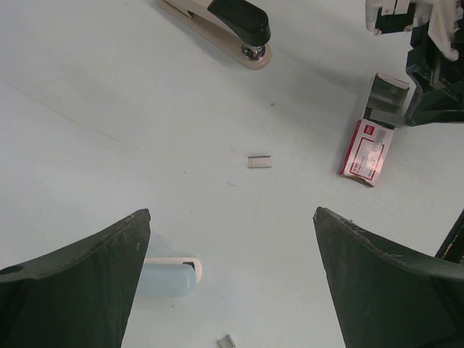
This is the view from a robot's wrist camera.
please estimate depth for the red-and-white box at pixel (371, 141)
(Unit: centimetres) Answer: 32 cm.
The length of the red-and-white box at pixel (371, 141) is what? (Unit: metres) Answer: 0.07 m.
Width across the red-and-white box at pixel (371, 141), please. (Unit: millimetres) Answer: 41 mm.
